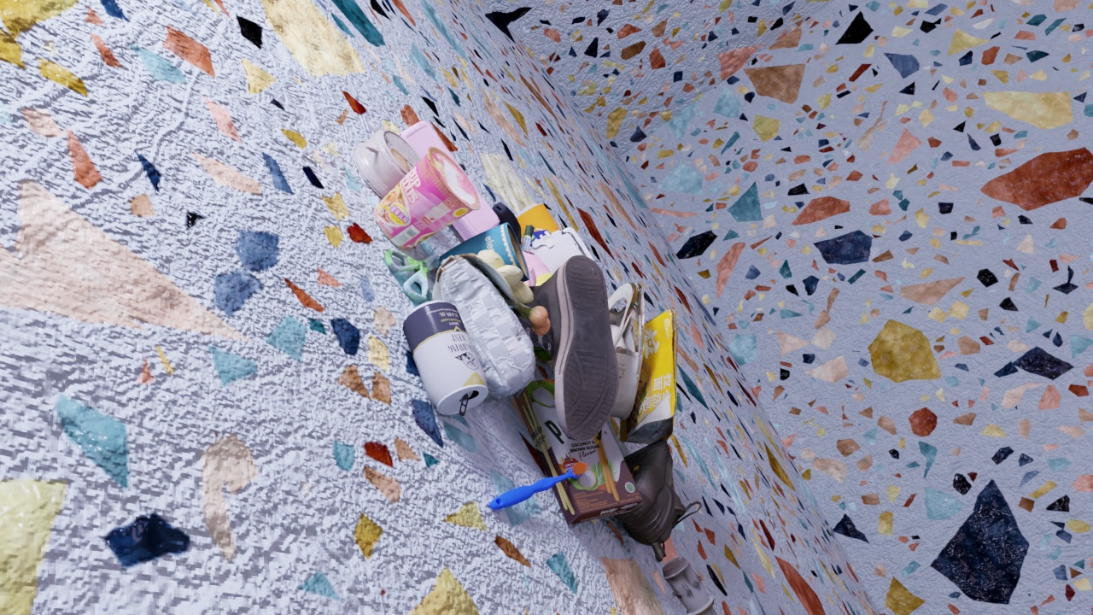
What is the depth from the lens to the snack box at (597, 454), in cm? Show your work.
Edges: (548, 380), (607, 516)
Real size across the view ≈ 19.1 cm
Size in pixels = √((607 − 548)² + (516 − 380)²) = 148 px
Focal length ≈ 780 px
Depth = focal length × real size ÷ size in pixels = 780 × 19.1 ÷ 148 = 100.7 cm
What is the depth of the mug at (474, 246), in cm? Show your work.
Edges: (440, 257), (524, 273)
Real size across the view ≈ 11.3 cm
Size in pixels = √((524 − 440)² + (273 − 257)²) = 86 px
Depth = focal length × real size ÷ size in pixels = 780 × 11.3 ÷ 86 = 102.5 cm
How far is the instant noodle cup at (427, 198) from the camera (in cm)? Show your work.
Edges: (391, 241), (462, 170)
Real size across the view ≈ 12.9 cm
Size in pixels = √((462 − 391)² + (241 − 170)²) = 100 px
Depth = focal length × real size ÷ size in pixels = 780 × 12.9 ÷ 100 = 100.6 cm
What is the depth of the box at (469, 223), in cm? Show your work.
Edges: (411, 124), (483, 232)
Real size across the view ≈ 20.1 cm
Size in pixels = √((483 − 411)² + (232 − 124)²) = 130 px
Depth = focal length × real size ÷ size in pixels = 780 × 20.1 ÷ 130 = 120.6 cm
